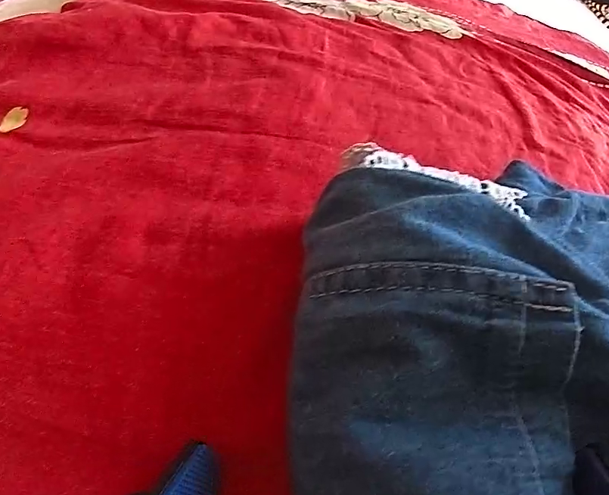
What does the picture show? A blue denim garment with white lacy trim lies on a red cloth, with gripper tips at the bottom edge.
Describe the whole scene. A red cloth with some pale, goldish patterning covers most of the view. A blue denim garment with visible stitching and a white lacy edge rests on it at the right. Parts of a gripper, one of them blue and black, show at the bottom.
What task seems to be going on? Handling or folding clothing
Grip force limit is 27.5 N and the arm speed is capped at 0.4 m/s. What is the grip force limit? The grip force limit is 27.5 N.
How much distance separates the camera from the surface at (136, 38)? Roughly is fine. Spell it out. twenty-five centimetres
